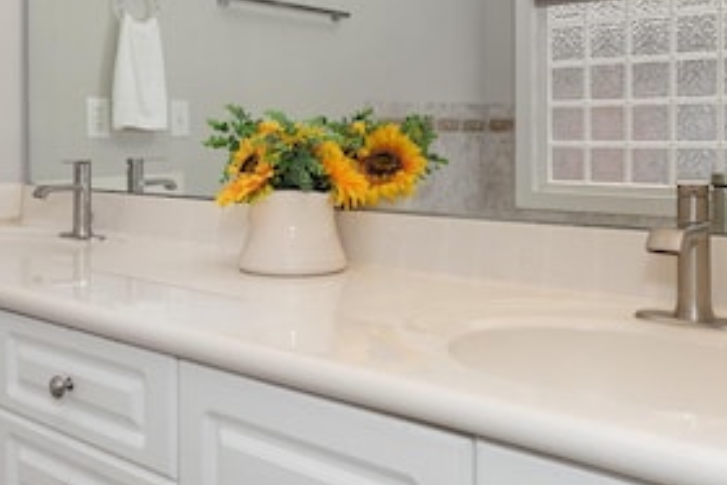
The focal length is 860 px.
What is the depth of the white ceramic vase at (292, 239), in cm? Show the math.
Endpoints: (238, 261), (347, 261)
True size ≈ 17.4 cm
Size in the image = 347 − 238 = 109 px
Depth = focal length × true size ÷ size in the image = 860 × 17.4 ÷ 109 = 137.3 cm
